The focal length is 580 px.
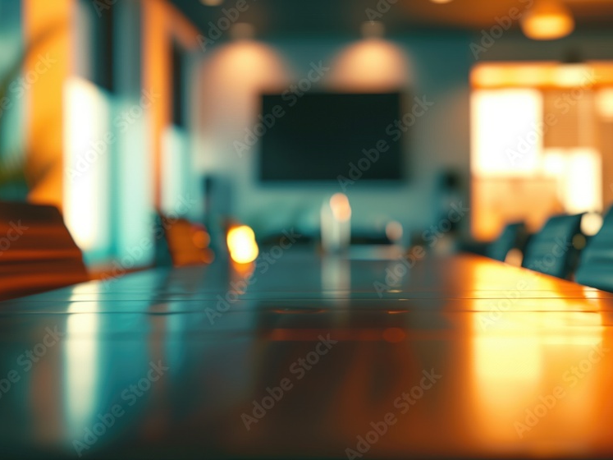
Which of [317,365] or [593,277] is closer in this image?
[317,365]

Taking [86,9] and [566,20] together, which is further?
[86,9]

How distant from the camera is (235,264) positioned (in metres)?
2.07

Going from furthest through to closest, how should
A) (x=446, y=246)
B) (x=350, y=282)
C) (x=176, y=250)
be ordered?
(x=446, y=246)
(x=176, y=250)
(x=350, y=282)

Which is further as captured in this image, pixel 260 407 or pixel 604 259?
pixel 604 259

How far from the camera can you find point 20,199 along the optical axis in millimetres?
2658

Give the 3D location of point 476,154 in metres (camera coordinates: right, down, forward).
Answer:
(2.07, -0.91, 7.00)

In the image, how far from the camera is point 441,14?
5.73 m

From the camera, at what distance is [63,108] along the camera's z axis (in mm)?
3937

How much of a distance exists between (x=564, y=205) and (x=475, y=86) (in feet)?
5.96

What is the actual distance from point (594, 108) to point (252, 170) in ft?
14.1

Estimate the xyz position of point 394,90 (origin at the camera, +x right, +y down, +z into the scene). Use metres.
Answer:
(0.98, -1.55, 6.45)

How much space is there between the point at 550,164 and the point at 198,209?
4.31m

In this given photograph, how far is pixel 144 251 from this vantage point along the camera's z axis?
17.9ft

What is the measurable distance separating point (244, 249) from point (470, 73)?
364cm

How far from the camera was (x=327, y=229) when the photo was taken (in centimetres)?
612

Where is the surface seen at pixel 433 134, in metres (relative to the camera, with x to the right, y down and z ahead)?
(1.42, -1.06, 6.42)

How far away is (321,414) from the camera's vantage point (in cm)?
31

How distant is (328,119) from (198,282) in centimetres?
543

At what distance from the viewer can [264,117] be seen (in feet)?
21.5

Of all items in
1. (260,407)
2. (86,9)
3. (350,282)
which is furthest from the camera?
(86,9)

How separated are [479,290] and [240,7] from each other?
17.1ft

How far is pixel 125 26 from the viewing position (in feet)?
17.1
